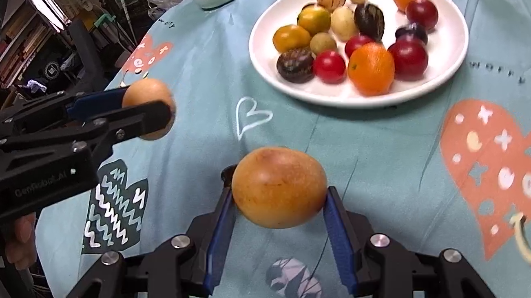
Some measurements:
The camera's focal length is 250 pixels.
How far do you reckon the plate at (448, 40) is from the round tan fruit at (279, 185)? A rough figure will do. about 24 centimeters
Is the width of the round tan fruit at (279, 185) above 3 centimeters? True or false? true
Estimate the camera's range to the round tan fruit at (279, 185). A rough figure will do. about 10 centimeters
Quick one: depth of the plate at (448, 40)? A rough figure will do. about 21 centimeters
